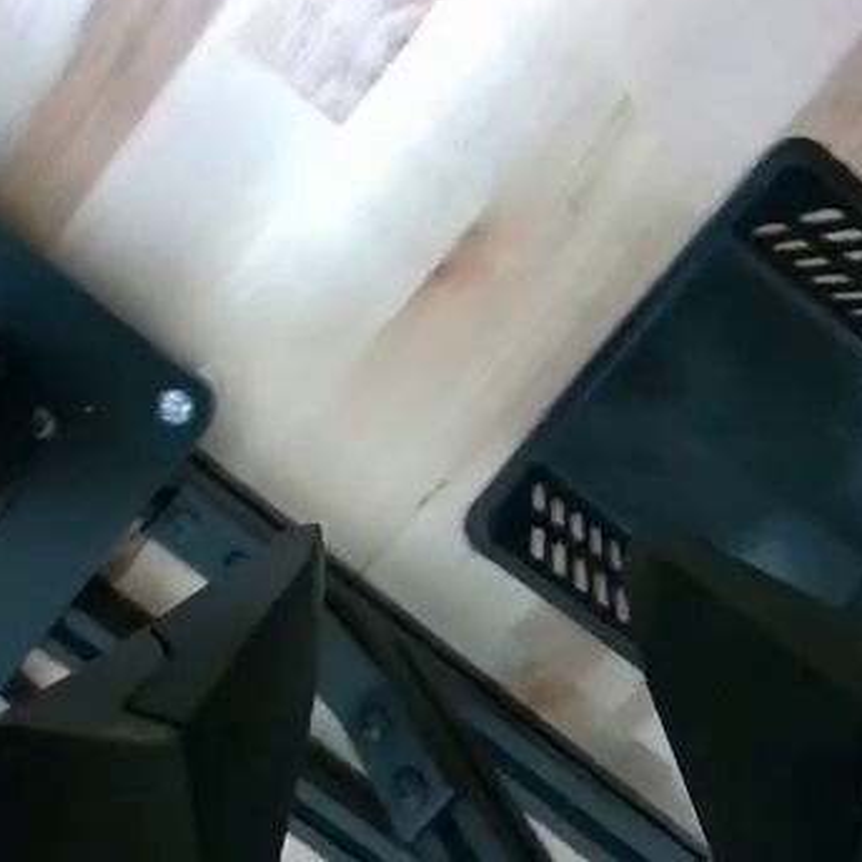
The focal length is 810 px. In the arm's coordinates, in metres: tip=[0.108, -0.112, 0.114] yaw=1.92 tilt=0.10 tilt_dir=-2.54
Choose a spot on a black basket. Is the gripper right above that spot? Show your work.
Black basket: pixel (823, 414)
Going straight down, the gripper lands at: (447, 374)
Offset right in the image ≈ 0.108 m
Offset up in the image ≈ -0.011 m
Image right, in the arm's axes = (cos(yaw), sin(yaw)) = (cos(1.92), sin(1.92)) = (-0.342, 0.940)
Image up, in the arm's axes = (-sin(yaw), cos(yaw)) = (-0.940, -0.342)
Move = offset right × image right + offset up × image up = 0.108 × (-0.342, 0.940) + (-0.011) × (-0.940, -0.342) = (-0.027, 0.105) m
Goal = tip + move = (0.108, -0.112) + (-0.027, 0.105) = (0.081, -0.007) m
Length of the move = √((-0.027)² + 0.105²) = 0.108 m
Lined up (within 0.02 m)? 0.108 ≥ 0.02, so no
